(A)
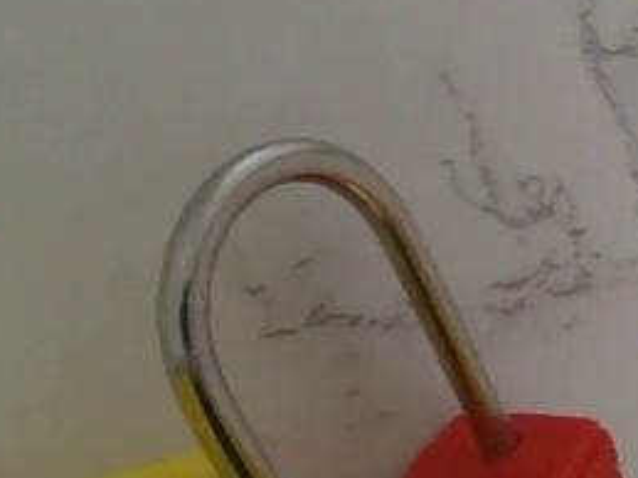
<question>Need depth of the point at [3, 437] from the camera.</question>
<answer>0.089 m</answer>
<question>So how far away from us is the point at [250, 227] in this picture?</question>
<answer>0.099 m</answer>
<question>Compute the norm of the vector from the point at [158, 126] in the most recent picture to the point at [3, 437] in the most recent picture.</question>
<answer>0.031 m</answer>
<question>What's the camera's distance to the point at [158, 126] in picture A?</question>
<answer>0.094 m</answer>
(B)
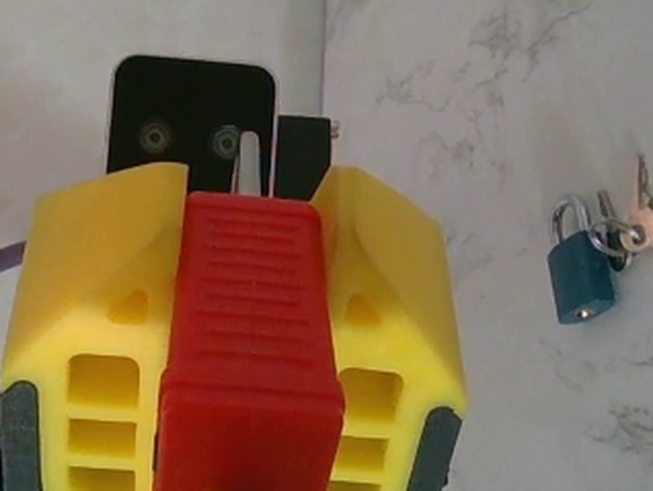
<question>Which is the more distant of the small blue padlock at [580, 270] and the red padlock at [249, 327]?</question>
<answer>The small blue padlock</answer>
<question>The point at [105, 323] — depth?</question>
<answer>0.109 m</answer>
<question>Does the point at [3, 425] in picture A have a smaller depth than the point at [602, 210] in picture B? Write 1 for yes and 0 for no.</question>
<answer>1</answer>
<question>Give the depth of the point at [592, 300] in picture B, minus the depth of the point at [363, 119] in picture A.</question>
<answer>0.162 m</answer>
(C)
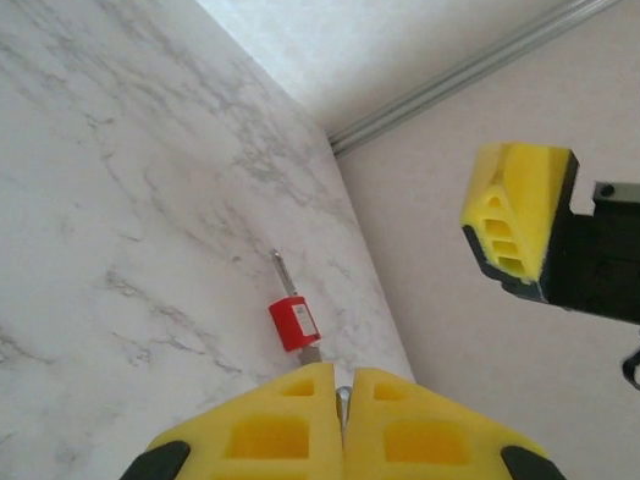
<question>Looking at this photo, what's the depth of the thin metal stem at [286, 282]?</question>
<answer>0.481 m</answer>
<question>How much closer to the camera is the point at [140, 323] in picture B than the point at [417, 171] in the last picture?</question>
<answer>0.779 m</answer>
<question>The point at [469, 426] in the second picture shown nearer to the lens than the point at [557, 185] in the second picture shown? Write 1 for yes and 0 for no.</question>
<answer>0</answer>
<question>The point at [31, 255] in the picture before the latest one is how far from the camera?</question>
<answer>0.122 m</answer>
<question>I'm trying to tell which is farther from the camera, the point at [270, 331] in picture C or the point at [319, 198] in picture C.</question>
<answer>The point at [319, 198] in picture C</answer>
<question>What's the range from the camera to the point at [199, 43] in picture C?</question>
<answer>0.578 m</answer>
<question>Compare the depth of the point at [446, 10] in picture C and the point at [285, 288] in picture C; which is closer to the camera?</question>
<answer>The point at [285, 288] in picture C</answer>
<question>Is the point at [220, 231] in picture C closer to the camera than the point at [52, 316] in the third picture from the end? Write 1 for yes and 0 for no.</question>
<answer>0</answer>
